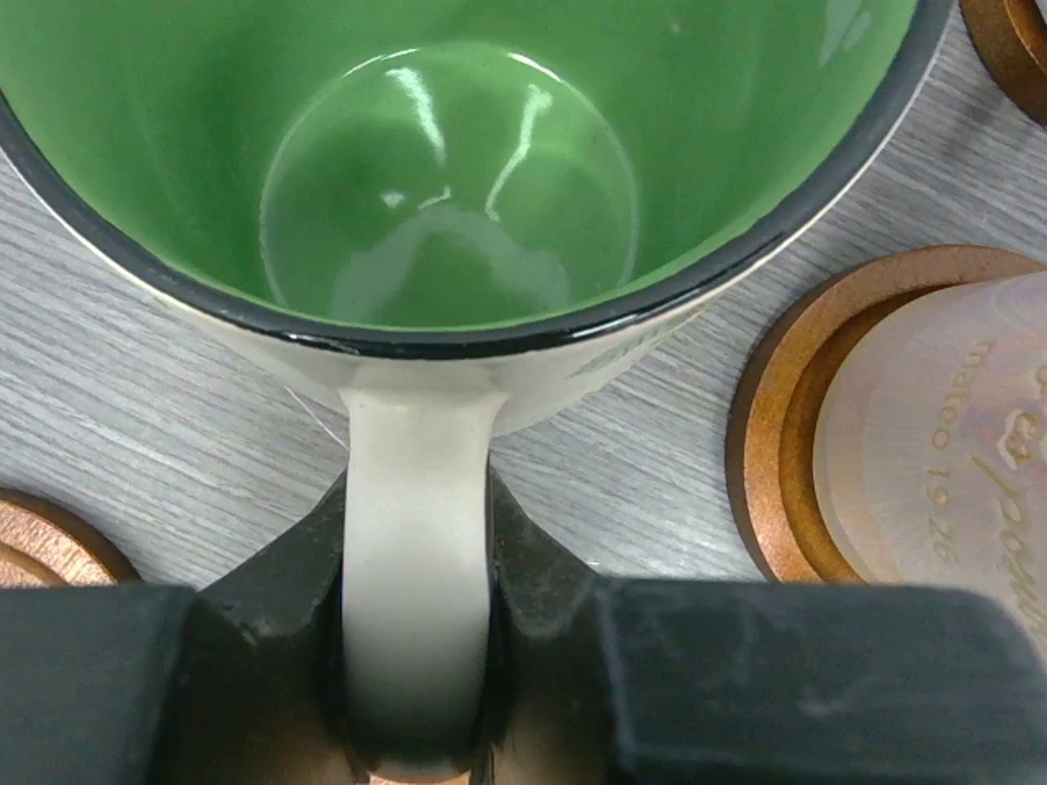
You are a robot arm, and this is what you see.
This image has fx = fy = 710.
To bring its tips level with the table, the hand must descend 1.5 inches.
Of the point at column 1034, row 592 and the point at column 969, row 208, the point at column 969, row 208 is lower.
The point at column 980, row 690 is 6.1 inches above the table.
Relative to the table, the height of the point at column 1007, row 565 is 2.9 inches.
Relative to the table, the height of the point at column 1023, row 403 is 2.9 inches.
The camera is 7.4 inches above the table.
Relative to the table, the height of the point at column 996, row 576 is 2.7 inches.
